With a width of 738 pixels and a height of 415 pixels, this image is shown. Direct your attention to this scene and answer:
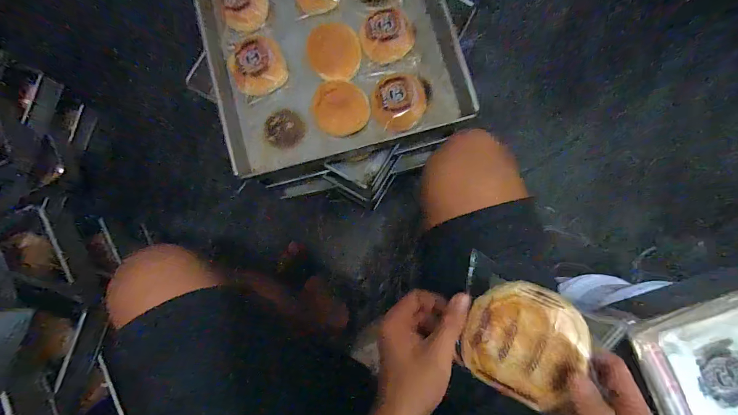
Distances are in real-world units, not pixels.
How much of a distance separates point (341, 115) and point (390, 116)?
8.5 cm

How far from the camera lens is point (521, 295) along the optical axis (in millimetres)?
276

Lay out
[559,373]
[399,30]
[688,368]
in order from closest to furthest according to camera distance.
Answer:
[559,373]
[688,368]
[399,30]

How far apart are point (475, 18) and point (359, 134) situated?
28.8cm

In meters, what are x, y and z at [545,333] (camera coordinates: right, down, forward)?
(0.145, 0.104, 0.265)

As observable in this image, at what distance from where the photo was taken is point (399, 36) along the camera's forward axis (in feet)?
1.859

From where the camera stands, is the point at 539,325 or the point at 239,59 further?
the point at 239,59

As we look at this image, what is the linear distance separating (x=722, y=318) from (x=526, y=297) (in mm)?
387

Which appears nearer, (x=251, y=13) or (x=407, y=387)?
(x=407, y=387)

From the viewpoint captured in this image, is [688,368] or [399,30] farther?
[399,30]

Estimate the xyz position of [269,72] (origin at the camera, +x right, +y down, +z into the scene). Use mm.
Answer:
(-179, -245, 584)

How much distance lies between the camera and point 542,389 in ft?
0.878

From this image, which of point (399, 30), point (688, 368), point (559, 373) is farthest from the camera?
point (399, 30)

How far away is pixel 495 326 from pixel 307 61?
0.539 metres

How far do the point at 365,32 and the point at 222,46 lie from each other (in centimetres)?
27.3

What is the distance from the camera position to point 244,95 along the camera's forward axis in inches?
22.33

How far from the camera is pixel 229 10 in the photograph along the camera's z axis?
58.0 centimetres

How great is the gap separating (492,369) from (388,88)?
0.441m

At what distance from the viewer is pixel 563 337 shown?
26.1 centimetres

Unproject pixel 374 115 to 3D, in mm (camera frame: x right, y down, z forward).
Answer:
(9, -161, 566)

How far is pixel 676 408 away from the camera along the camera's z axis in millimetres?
423

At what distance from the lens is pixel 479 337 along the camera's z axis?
0.286 metres

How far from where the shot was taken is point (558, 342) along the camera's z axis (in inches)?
10.30
